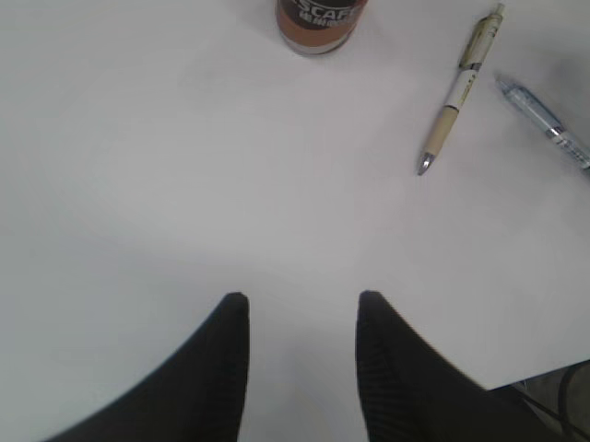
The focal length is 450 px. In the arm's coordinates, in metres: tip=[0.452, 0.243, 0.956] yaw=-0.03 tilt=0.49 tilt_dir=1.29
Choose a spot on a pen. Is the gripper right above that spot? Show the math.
Pen: at (486, 29)
Going straight down, the gripper lands at: (263, 280)
Offset right in the image ≈ 0.163 m
Offset up in the image ≈ 0.185 m
Image right, in the arm's axes = (cos(yaw), sin(yaw)) = (cos(-0.03), sin(-0.03)) = (1.000, -0.030)
Image up, in the arm's axes = (-sin(yaw), cos(yaw)) = (0.030, 1.000)
Move = offset right × image right + offset up × image up = 0.163 × (1.000, -0.030) + 0.185 × (0.030, 1.000) = (0.169, 0.180) m
Target = tip + move = (0.452, 0.243) + (0.169, 0.180) = (0.621, 0.423) m
Distance to move = √(0.169² + 0.180²) = 0.247 m
Lined up (within 0.02 m)? 0.247 ≥ 0.02, so no
